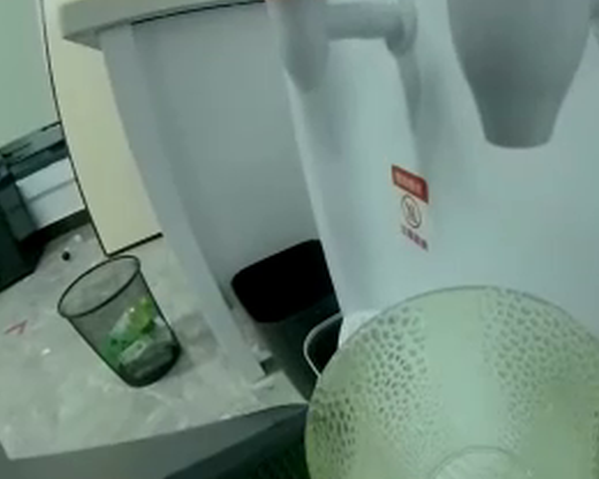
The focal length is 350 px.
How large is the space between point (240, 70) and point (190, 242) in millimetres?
319

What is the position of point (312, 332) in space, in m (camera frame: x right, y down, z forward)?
(0.017, 0.164, 0.630)

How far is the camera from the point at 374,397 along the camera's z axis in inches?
3.27

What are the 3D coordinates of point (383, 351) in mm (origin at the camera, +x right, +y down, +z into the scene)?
(20, 29, 85)

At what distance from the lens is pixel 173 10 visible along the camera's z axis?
0.525 m

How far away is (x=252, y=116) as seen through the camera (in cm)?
67.4

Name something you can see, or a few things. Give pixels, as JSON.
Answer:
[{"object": "green dimpled cup", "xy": [466, 429]}]

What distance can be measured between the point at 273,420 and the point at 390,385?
30mm

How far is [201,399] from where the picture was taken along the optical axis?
0.833 m

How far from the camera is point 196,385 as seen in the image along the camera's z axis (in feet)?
2.875

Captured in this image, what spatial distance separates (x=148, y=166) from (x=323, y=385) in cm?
62.2

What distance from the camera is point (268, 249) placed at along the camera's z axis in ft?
2.667

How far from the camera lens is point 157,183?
64.2 centimetres

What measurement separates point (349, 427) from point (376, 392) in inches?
0.43

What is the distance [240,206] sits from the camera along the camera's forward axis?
74.8cm
